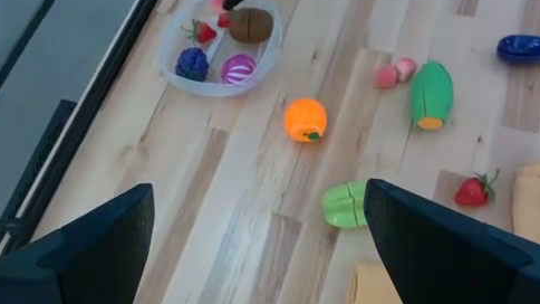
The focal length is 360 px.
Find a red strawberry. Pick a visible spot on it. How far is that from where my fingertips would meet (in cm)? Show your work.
Where the fingertips would meet: at (257, 198), depth ~ 11.0 cm
Red strawberry: at (474, 196), depth ~ 38.6 cm
Forward = object depth - fingertip depth = 38.6 - 11.0 = 27.6 cm
Right of the fingertips ~ 26.0 cm
Down from the fingertips ~ 4.7 cm
Distance = sqrt(forward**2 + right**2 + down**2) = sqrt(27.6**2 + 26.0**2 + 4.7**2) = 38.2 cm
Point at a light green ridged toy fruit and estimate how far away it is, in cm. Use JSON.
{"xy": [433, 87], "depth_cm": 42.5}
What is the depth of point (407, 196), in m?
0.091
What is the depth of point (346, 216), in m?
0.402
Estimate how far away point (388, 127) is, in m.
0.461
